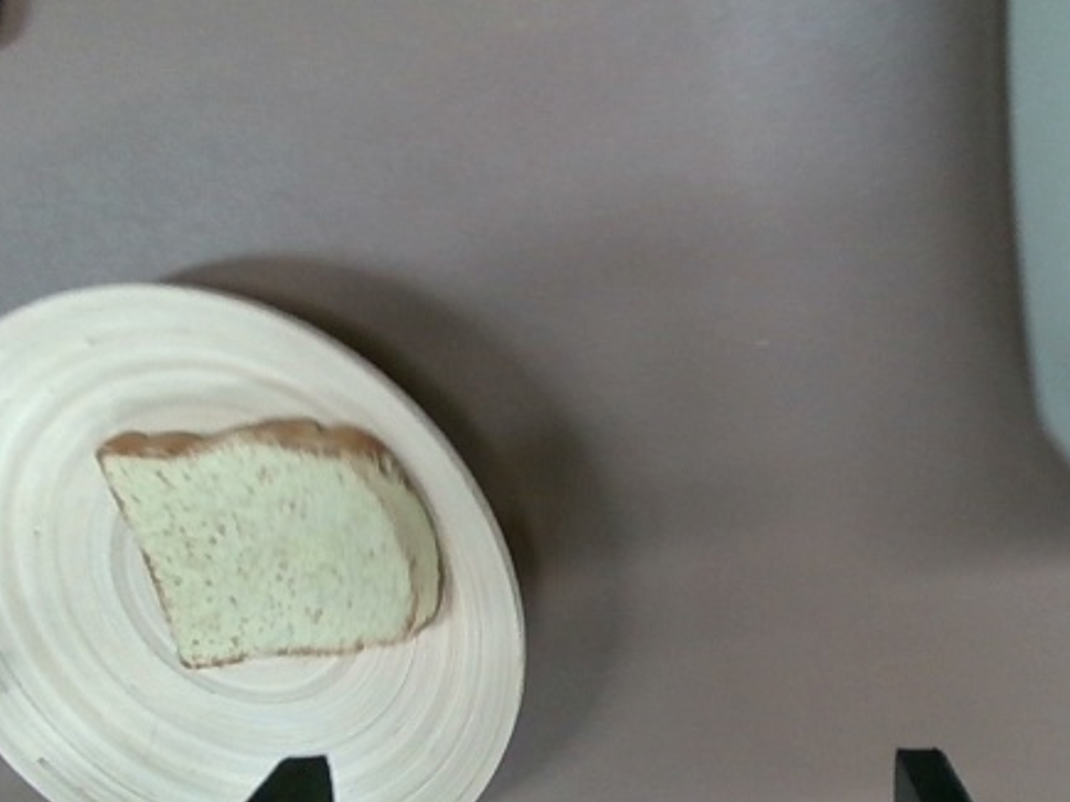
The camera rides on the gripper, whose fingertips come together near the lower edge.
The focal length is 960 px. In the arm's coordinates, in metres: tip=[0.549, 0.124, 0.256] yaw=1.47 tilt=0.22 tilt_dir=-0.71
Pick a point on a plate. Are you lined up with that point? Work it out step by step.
Plate: pixel (35, 564)
Where the gripper would land: (724, 381)
Error right in the image ≈ -0.329 m
Error up in the image ≈ -0.090 m
Image right, in the arm's axes = (cos(yaw), sin(yaw)) = (cos(1.47), sin(1.47)) = (0.101, 0.995)
Image up, in the arm's axes = (-sin(yaw), cos(yaw)) = (-0.995, 0.101)
Move = error right × image right + error up × image up = -0.329 × (0.101, 0.995) + (-0.090) × (-0.995, 0.101) = (0.056, -0.336) m
Goal = tip + move = (0.549, 0.124) + (0.056, -0.336) = (0.605, -0.212) m
Distance to move = √(0.056² + (-0.336)²) = 0.341 m
Lined up (within 0.02 m)? 0.341 ≥ 0.02, so no
